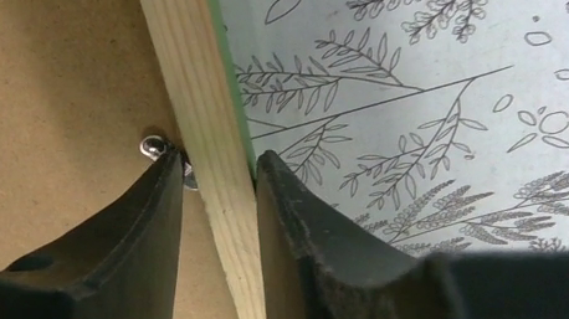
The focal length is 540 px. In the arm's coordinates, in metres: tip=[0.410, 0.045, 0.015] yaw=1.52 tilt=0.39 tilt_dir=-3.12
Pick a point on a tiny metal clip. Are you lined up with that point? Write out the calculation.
Tiny metal clip: at (155, 139)
Where the gripper would land: (218, 161)
Offset right in the picture ≈ -0.018 m
Offset up in the picture ≈ 0.002 m
Picture right, in the arm's axes = (cos(yaw), sin(yaw)) = (cos(1.52), sin(1.52)) = (0.051, 0.999)
Picture up, in the arm's axes = (-sin(yaw), cos(yaw)) = (-0.999, 0.051)
Move = offset right × picture right + offset up × picture up = -0.018 × (0.051, 0.999) + 0.002 × (-0.999, 0.051) = (-0.003, -0.018) m
Target = tip + move = (0.410, 0.045) + (-0.003, -0.018) = (0.407, 0.027) m
Distance to move = √((-0.003)² + (-0.018)²) = 0.018 m
Lined up (within 0.02 m)? 0.018 < 0.02, so yes
